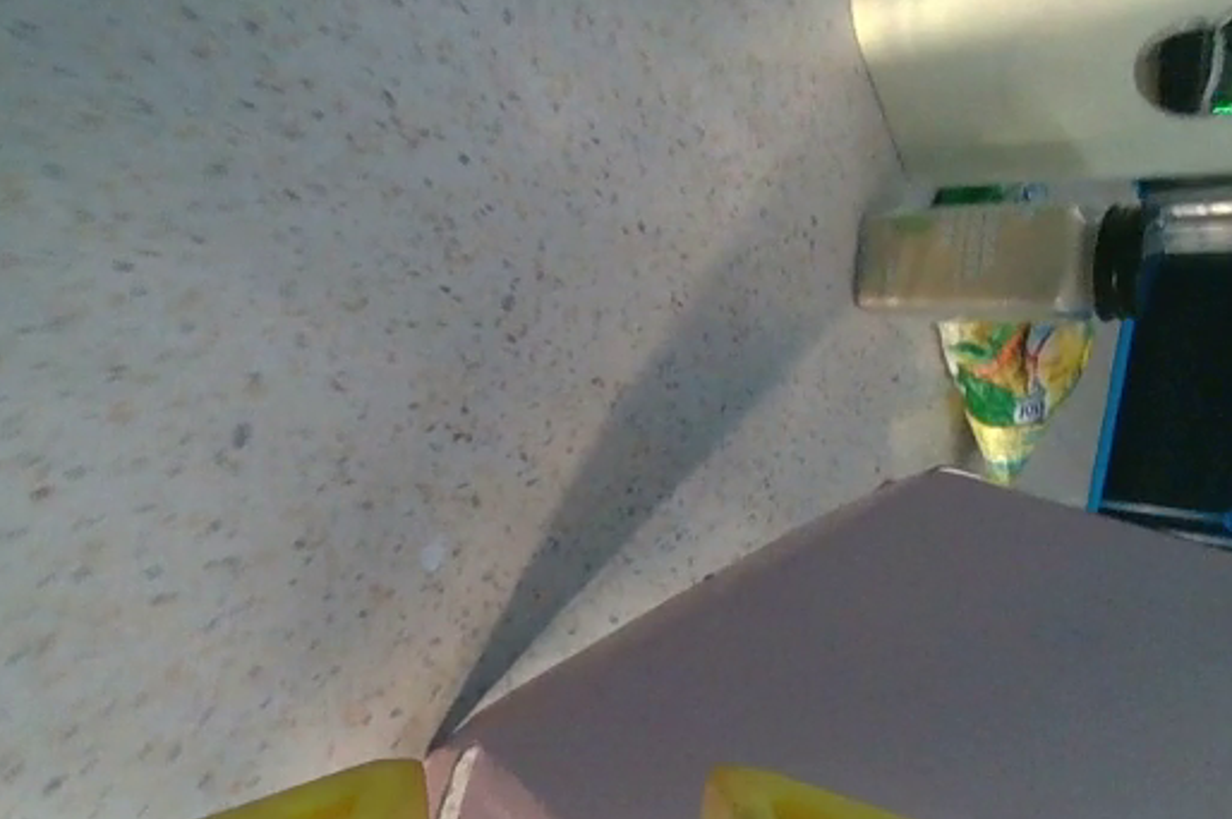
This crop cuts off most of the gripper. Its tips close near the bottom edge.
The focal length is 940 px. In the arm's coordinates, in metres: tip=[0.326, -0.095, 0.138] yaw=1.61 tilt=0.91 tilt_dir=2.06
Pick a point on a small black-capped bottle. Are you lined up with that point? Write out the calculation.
Small black-capped bottle: pixel (976, 255)
Going straight down, the gripper lands at: (63, 598)
Offset right in the picture ≈ 0.320 m
Offset up in the picture ≈ 0.087 m
Picture right, in the arm's axes = (cos(yaw), sin(yaw)) = (cos(1.61), sin(1.61)) = (-0.039, 0.999)
Picture up, in the arm's axes = (-sin(yaw), cos(yaw)) = (-0.999, -0.039)
Move = offset right × picture right + offset up × picture up = 0.320 × (-0.039, 0.999) + 0.087 × (-0.999, -0.039) = (-0.099, 0.316) m
New position = tip + move = (0.326, -0.095) + (-0.099, 0.316) = (0.227, 0.221) m
Length of the move = √((-0.099)² + 0.316²) = 0.331 m
Lined up (within 0.02 m)? 0.331 ≥ 0.02, so no
